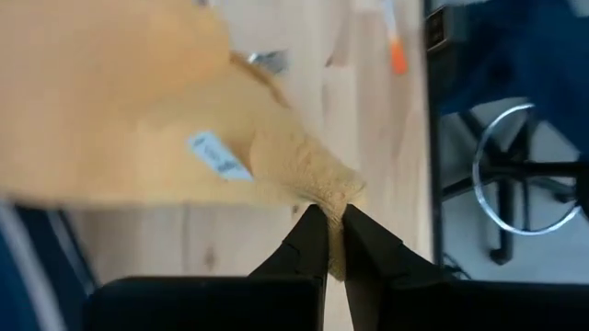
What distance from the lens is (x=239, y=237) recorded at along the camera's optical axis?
0.353m

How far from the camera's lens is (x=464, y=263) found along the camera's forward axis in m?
1.153

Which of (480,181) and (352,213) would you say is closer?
(352,213)

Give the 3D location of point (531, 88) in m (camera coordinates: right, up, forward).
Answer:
(0.451, 0.154, 0.567)

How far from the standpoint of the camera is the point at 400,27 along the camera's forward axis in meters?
0.388

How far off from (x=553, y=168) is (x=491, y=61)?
59.9cm

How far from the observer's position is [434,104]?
397mm

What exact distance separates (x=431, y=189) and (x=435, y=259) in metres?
0.093

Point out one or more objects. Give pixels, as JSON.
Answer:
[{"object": "small white label", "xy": [218, 157]}]

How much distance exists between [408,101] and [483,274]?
1.097m

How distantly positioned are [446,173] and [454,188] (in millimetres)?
65

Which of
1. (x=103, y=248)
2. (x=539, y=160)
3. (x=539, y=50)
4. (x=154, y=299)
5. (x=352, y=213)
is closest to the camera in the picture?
(x=154, y=299)

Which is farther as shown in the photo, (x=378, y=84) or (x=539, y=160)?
(x=539, y=160)

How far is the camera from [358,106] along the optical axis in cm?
37.9

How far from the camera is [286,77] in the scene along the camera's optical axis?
14.30 inches

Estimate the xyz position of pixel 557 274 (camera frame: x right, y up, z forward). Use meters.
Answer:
(1.053, -0.430, 1.193)

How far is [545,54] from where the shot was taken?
0.509 meters

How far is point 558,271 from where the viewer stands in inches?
46.99
